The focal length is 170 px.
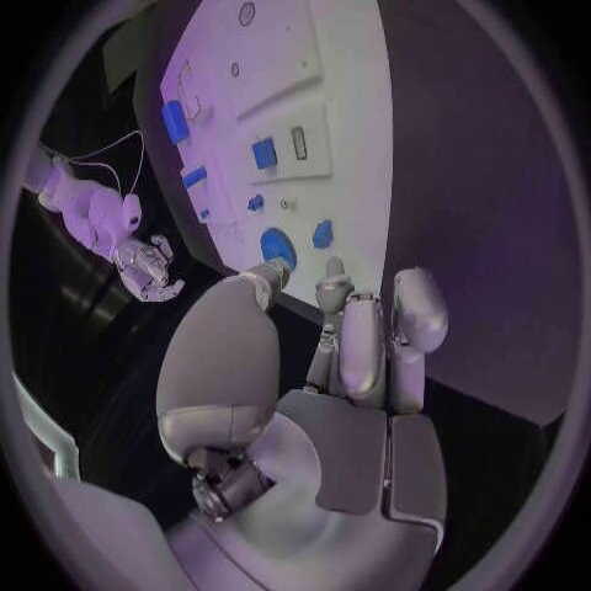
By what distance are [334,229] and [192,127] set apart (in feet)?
0.886

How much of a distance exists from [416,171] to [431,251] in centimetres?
5.7

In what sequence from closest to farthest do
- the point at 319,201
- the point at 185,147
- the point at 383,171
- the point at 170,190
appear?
the point at 383,171 → the point at 319,201 → the point at 185,147 → the point at 170,190

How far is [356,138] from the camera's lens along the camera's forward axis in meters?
0.104

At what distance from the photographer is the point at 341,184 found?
13.4 cm

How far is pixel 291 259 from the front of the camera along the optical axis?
0.721ft

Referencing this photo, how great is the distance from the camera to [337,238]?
171 millimetres

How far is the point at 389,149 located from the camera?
95mm

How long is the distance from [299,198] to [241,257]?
8.28 inches

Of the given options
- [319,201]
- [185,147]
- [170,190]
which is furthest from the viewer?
[170,190]

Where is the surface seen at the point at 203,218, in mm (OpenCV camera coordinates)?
(-190, -124, 291)

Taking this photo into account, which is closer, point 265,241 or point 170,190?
point 265,241

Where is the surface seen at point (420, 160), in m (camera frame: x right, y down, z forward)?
(0.089, -0.078, 0.086)

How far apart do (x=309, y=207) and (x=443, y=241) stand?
133mm

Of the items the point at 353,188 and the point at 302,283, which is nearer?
the point at 353,188

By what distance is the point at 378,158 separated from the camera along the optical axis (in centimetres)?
10.3

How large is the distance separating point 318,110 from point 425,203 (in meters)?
0.103

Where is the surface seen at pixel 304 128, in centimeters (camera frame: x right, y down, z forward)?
(0.6, -11.4, 11.5)

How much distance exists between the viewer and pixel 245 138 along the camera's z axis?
0.505 ft

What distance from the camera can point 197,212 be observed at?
12.83 inches

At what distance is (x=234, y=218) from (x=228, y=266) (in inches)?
7.06

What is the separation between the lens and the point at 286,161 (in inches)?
5.70
